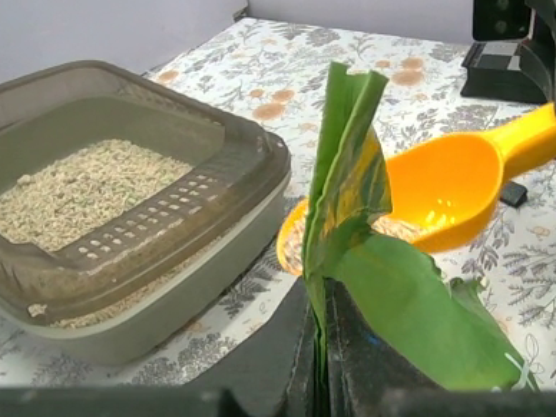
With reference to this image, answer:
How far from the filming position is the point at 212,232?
16.90 inches

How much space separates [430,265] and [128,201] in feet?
1.376

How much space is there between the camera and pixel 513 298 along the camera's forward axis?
41.2 cm

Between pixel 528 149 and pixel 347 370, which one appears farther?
pixel 528 149

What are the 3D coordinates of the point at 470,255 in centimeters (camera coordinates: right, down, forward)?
(16.0, 3.9, 45.4)

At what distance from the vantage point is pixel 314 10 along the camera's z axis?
3.056 feet

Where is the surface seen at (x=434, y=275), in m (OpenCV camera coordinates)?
(0.055, 0.024, 0.194)

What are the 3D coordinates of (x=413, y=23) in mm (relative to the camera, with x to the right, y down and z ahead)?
(204, -277, 834)

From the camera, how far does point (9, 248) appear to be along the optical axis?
41.6 centimetres

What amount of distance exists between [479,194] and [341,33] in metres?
0.633

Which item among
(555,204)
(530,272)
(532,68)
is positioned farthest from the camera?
(555,204)

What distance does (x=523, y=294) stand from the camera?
0.413 meters

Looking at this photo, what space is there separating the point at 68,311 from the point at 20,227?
8.72 inches

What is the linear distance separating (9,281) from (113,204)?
165 mm

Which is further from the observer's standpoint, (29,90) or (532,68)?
(29,90)

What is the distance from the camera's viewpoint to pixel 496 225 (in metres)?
0.476

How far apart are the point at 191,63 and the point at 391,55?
299 millimetres

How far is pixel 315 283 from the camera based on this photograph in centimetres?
12.4

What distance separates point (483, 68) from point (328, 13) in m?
0.368

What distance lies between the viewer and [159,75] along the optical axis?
0.843 metres

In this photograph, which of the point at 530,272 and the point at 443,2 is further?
the point at 443,2

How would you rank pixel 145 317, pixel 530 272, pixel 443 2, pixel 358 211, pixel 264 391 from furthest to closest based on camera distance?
pixel 443 2
pixel 530 272
pixel 145 317
pixel 358 211
pixel 264 391

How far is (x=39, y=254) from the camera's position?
410mm
